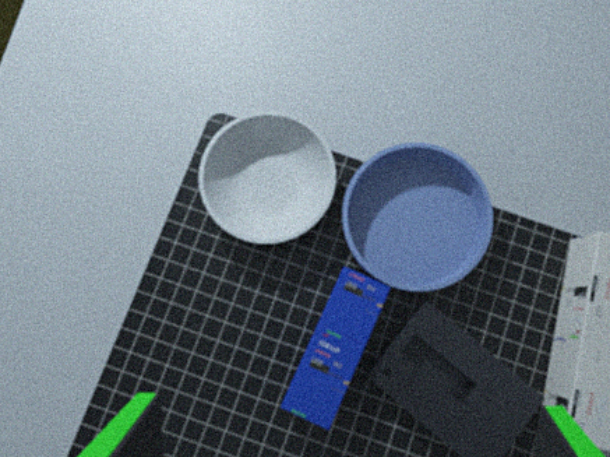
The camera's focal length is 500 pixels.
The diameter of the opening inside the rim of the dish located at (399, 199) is 10 cm.
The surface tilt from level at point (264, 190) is 0 deg.
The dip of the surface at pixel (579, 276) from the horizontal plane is 90 deg.
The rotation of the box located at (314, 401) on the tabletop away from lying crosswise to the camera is 65 deg.
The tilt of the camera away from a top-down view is 10 deg.
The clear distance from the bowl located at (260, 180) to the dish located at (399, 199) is 1 cm.
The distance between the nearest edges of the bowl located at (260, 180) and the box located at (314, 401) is 4 cm.
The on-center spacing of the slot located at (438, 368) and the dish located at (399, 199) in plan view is 11 cm.
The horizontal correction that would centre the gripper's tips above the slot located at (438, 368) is 7 cm.
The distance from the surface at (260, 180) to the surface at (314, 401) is 17 cm.
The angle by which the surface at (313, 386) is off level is 0 deg.
